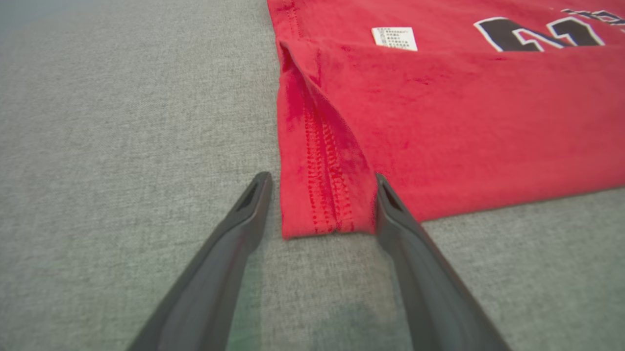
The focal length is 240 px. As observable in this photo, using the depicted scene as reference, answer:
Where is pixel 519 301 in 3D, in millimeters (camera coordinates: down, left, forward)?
(43, -71, 79)

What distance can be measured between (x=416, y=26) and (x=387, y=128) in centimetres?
9.7

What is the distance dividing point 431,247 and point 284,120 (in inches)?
3.23

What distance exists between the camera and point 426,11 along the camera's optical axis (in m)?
0.167

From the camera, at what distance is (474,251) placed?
3.43 inches

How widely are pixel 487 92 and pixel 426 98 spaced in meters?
0.034

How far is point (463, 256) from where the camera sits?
87mm

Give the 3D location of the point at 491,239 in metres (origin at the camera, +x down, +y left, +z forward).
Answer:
(0.024, -0.068, 0.089)

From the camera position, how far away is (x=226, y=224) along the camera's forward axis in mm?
77

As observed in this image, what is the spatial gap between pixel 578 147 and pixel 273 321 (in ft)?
0.507

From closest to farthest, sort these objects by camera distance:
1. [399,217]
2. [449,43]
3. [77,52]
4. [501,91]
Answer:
[399,217] → [501,91] → [449,43] → [77,52]

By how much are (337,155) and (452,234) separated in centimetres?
5.4

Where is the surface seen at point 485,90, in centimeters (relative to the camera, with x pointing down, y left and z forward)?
(-4.5, -9.2, 12.2)

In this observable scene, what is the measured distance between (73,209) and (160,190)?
39 mm

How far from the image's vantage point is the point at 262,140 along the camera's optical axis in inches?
4.50

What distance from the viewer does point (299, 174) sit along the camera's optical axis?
10.3 cm

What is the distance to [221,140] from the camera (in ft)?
0.378

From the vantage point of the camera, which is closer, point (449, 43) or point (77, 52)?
point (449, 43)

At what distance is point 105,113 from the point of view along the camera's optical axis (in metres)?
0.130

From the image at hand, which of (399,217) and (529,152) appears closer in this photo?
(399,217)

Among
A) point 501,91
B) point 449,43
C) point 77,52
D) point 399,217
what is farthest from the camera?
point 77,52

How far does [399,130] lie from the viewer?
0.367 ft

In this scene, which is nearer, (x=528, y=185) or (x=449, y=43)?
(x=528, y=185)
